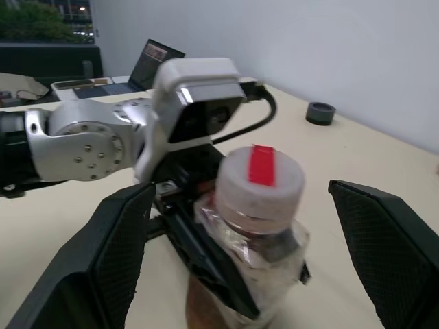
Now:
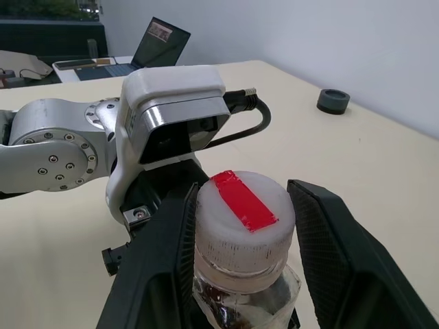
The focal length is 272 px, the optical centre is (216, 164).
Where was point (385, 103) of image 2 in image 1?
[368, 114]
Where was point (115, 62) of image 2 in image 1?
[112, 82]
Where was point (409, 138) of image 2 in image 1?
[391, 145]
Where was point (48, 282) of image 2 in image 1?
hidden
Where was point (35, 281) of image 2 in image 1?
hidden
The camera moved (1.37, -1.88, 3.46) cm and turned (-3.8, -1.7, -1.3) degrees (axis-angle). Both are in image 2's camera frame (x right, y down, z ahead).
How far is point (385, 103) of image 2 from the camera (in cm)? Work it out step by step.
In image 1: (368, 114)
Lens distortion: small
Corrected for the turn = (368, 114) rotated by (3.8, 1.7, 1.3) degrees = (382, 98)
Parallax in y = 98 - 103 = -5 px, too small to triangulate
Depth ~ 61.8 cm
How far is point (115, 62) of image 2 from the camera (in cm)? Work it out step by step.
In image 1: (112, 82)
Lens distortion: small
Corrected for the turn = (112, 82) rotated by (3.8, 1.7, 1.3) degrees = (121, 61)
Parallax in x = 121 - 115 = 6 px, too small to triangulate
Depth ~ 122.1 cm
